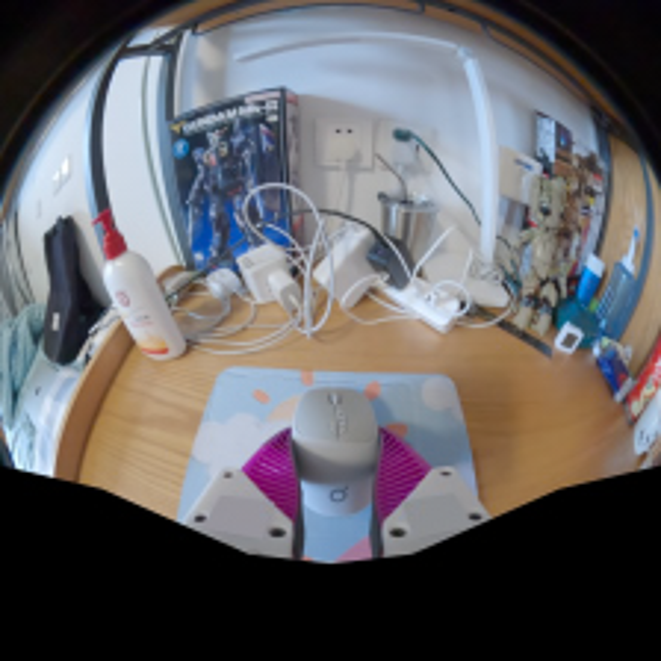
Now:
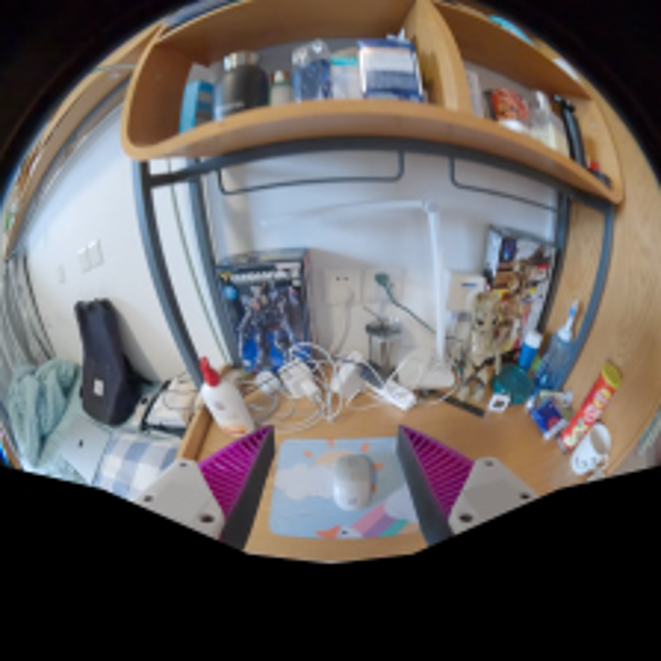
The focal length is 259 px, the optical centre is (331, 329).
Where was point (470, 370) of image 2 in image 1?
[533, 283]
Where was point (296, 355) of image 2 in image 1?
[267, 236]
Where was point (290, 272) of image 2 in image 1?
[265, 106]
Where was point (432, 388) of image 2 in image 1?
[478, 303]
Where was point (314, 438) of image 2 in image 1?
[278, 366]
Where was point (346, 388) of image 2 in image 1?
[342, 278]
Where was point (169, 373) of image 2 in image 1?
hidden
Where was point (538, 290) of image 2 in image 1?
[596, 204]
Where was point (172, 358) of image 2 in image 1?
hidden
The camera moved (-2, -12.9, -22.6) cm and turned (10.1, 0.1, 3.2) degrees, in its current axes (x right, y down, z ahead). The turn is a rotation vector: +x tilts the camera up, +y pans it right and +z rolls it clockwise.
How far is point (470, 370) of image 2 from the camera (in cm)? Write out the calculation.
Match in image 1: (533, 283)
Lens distortion: too large to triangulate
Depth: about 52.6 cm
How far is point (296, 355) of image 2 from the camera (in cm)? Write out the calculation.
Match in image 1: (267, 236)
Lens distortion: too large to triangulate
Depth: about 61.1 cm
